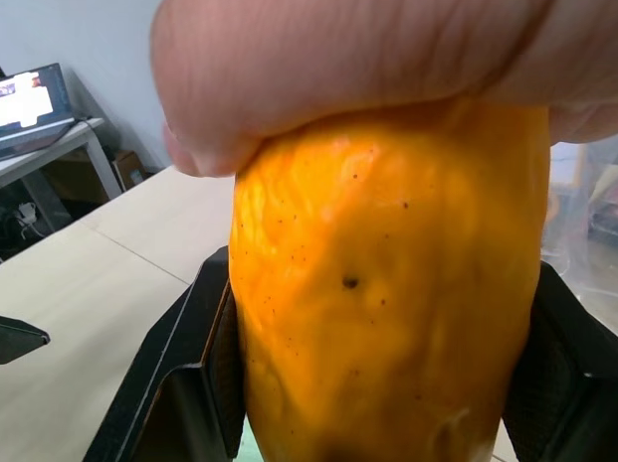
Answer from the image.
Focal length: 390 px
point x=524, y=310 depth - 6.1 cm.
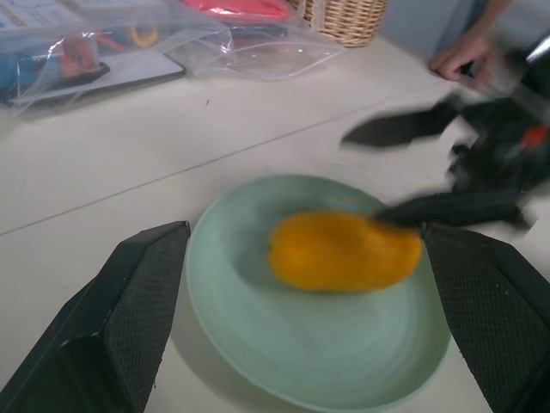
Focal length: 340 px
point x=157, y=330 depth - 7.5 cm.
